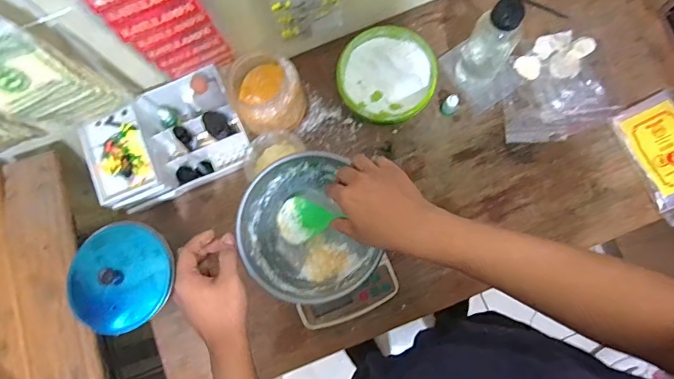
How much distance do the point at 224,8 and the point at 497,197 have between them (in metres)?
0.509

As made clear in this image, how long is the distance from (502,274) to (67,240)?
2.008 feet

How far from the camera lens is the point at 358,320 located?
672 mm

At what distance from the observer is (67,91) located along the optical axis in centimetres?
49.2

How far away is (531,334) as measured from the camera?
17.74 inches

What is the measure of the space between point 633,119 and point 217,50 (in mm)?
655

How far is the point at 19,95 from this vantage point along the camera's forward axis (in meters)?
0.456

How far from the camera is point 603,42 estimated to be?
740mm

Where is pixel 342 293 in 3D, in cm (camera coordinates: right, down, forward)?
(0.7, 13.8, 56.6)

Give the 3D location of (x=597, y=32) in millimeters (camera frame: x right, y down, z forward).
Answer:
(453, -274, 744)

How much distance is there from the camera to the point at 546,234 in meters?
0.692

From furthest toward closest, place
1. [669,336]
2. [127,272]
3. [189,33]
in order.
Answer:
[127,272], [189,33], [669,336]

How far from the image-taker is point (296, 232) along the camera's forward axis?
650mm

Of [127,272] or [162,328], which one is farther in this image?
[162,328]

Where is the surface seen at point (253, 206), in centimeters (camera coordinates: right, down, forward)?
(-11.7, 2.4, 60.1)

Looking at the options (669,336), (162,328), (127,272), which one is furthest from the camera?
(162,328)

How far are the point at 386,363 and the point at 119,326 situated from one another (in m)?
0.365

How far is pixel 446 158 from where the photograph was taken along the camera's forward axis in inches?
28.42

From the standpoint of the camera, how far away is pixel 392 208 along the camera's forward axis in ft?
1.402

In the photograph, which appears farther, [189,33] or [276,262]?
[276,262]

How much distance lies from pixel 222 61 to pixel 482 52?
15.99 inches

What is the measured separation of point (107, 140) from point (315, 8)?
371mm

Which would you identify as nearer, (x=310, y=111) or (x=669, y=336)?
(x=669, y=336)
